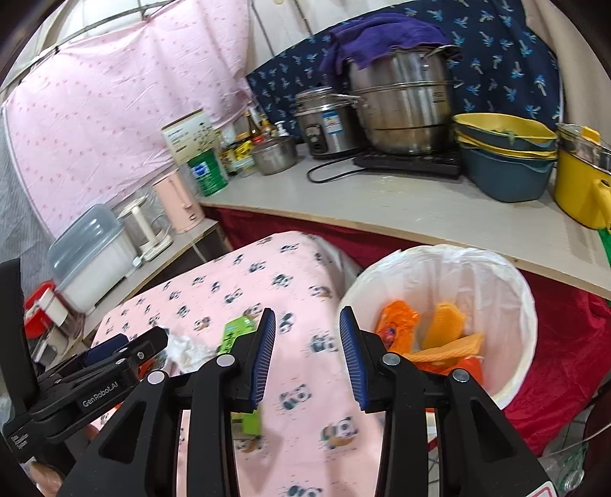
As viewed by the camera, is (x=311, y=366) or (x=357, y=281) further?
(x=357, y=281)

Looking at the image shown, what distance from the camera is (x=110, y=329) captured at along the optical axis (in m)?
0.460

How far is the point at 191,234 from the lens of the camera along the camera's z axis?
0.819 metres

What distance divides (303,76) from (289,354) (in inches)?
43.10

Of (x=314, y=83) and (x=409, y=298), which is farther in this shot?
(x=314, y=83)

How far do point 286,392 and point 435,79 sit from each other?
0.617 m

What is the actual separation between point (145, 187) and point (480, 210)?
3.957ft

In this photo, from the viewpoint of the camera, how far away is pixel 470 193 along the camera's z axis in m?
0.376

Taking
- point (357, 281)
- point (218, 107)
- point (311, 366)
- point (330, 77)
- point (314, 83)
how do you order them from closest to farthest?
1. point (311, 366)
2. point (357, 281)
3. point (330, 77)
4. point (314, 83)
5. point (218, 107)

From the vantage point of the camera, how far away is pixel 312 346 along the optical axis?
0.270 meters

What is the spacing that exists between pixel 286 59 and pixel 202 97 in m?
0.460

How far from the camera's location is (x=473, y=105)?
53.1 cm

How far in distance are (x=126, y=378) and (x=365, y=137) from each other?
0.846 m

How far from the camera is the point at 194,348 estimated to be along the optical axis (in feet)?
1.008

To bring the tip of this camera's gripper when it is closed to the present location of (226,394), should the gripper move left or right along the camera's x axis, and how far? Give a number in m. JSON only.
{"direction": "left", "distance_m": 0.027}

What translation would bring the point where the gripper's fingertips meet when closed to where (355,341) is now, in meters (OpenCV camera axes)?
(0.019, -0.002, -0.039)

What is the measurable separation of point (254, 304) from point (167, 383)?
1.018 ft

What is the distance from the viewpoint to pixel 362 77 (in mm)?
408

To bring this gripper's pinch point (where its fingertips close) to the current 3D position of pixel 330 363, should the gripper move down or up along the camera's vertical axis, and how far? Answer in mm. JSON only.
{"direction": "down", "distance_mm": 82}

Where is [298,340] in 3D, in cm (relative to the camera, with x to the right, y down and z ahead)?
(-1.1, 10.6, 28.8)

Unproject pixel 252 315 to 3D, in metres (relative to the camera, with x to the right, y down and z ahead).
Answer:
(-0.085, 0.090, 0.353)

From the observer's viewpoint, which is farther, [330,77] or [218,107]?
[218,107]

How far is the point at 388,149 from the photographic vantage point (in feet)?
1.688

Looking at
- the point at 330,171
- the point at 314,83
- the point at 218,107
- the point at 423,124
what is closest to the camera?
the point at 423,124

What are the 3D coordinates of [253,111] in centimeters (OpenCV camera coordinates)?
(-30.9, -84.6, 116.0)

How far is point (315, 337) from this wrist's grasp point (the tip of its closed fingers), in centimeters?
16.2

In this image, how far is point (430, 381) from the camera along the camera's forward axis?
0.068 meters
